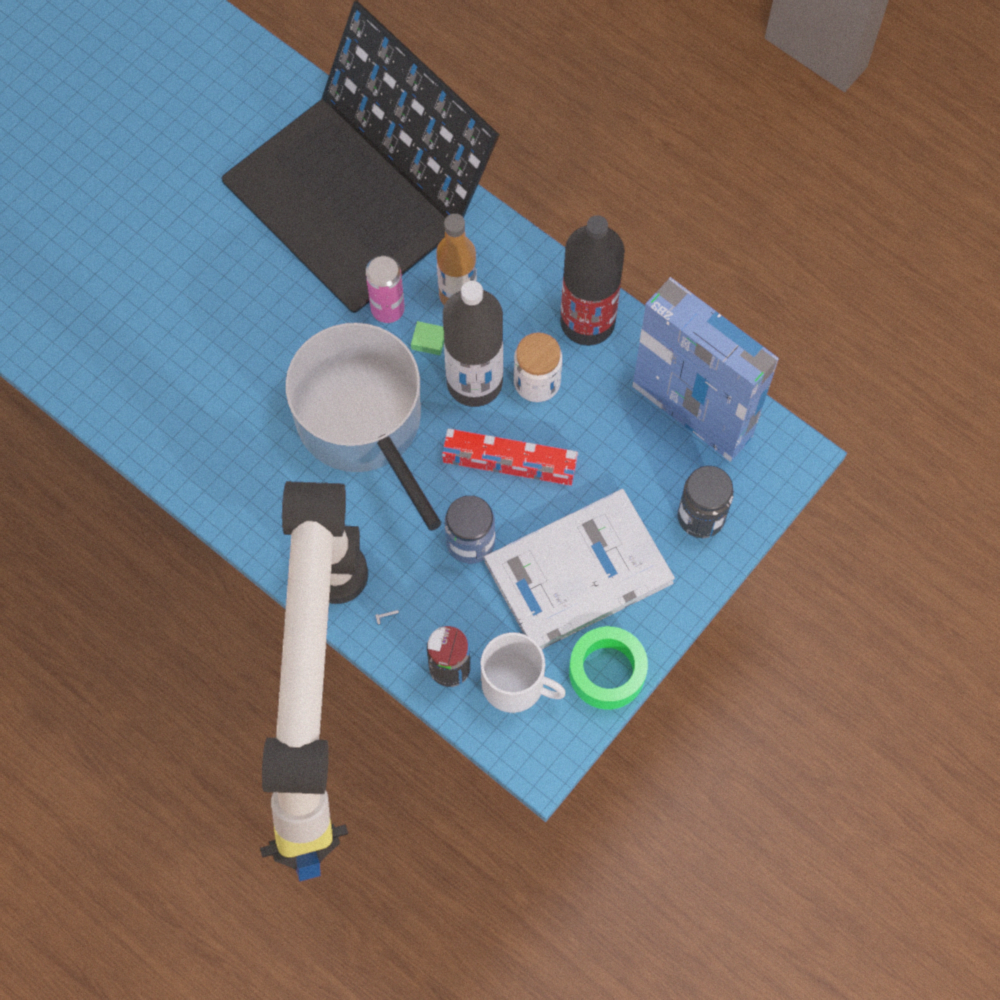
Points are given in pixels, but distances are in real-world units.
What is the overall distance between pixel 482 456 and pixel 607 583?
272 millimetres

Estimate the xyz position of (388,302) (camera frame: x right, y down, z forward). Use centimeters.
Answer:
(-17.2, -30.4, 292.1)

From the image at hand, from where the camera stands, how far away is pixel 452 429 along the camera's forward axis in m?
2.886

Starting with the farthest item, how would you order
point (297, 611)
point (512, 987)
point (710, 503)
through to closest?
1. point (512, 987)
2. point (710, 503)
3. point (297, 611)

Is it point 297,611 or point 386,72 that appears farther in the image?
point 386,72

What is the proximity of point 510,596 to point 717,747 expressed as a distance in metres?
0.887

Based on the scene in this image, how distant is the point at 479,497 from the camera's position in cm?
277.2

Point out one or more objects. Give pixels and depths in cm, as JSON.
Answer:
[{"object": "laptop", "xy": [367, 163], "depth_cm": 307.9}, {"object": "box", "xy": [509, 457], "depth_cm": 287.0}]

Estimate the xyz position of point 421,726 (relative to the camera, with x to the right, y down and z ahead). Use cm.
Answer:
(-14.7, 42.4, 355.1)

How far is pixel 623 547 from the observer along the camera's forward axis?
2834 millimetres

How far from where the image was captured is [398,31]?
409.0 centimetres

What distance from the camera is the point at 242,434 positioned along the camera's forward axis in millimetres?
2925

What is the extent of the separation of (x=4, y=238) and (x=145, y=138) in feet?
0.929

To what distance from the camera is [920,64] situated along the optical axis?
4.061 m

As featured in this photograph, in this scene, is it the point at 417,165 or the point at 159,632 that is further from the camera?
the point at 159,632

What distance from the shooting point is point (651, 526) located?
287.2 centimetres

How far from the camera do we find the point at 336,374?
9.699 feet

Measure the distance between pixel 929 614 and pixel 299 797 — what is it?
1.621 metres
